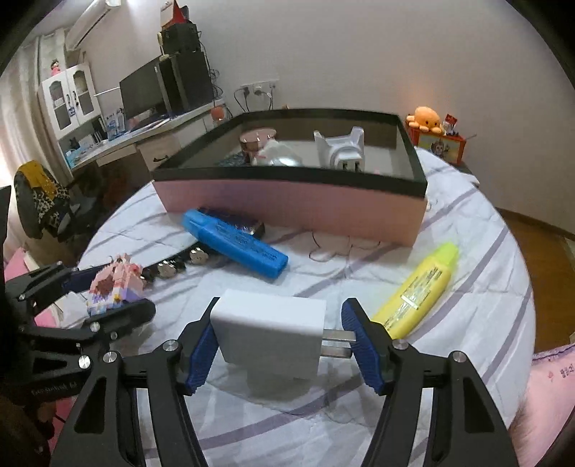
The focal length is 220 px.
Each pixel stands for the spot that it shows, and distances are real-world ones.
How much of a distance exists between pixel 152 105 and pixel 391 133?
1.550 meters

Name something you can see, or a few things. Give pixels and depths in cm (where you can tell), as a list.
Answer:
- blue highlighter (235, 243): 16.9 cm
- pink box (288, 204): 18.0 cm
- bench (478, 258)
- white adapter (341, 151): 19.4 cm
- yellow highlighter (418, 290): 11.8 cm
- white charger (270, 330): 8.7 cm

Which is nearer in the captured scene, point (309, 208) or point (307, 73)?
point (309, 208)

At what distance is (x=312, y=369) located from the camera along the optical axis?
0.311 ft

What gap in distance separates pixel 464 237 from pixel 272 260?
175mm

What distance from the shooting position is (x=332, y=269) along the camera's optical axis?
0.514 feet

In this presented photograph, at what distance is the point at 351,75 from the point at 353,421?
1.335 metres

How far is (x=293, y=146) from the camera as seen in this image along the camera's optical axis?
12.98 inches

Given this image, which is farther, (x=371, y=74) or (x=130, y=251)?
(x=371, y=74)

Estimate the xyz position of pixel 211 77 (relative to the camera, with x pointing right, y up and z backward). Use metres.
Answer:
(-0.461, 1.077, -1.053)

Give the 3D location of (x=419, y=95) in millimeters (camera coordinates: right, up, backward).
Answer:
(753, 832, -836)

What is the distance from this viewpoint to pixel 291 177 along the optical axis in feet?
0.528

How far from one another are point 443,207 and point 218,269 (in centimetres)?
22.9

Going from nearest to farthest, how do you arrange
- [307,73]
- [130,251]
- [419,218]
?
[419,218]
[130,251]
[307,73]

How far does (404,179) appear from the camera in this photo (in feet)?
0.423

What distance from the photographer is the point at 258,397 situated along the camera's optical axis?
0.099 metres

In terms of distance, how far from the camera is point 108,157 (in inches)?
39.93

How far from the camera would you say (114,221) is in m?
0.262
